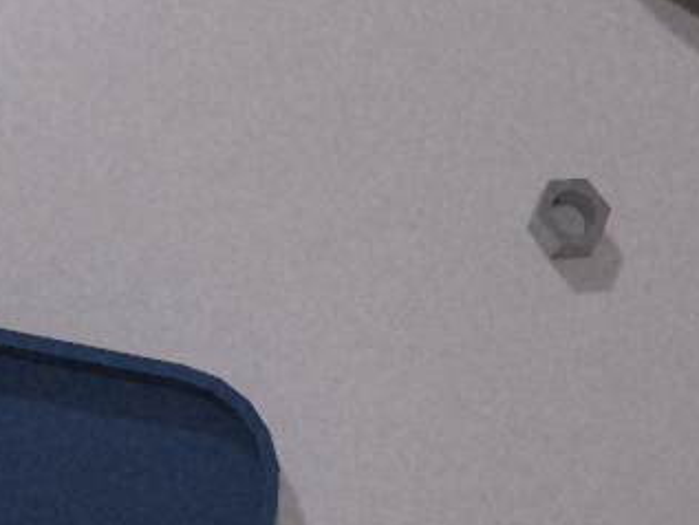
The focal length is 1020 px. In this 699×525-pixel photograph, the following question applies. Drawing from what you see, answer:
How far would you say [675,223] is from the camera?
0.790ft

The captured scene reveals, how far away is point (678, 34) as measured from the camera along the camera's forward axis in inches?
10.14

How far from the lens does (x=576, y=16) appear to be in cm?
25.6

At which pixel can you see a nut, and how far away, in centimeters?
(583, 204), 23.5 centimeters

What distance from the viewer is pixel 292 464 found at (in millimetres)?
215

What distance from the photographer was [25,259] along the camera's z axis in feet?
0.732

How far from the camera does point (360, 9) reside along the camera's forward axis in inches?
9.83

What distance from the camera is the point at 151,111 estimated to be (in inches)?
9.30
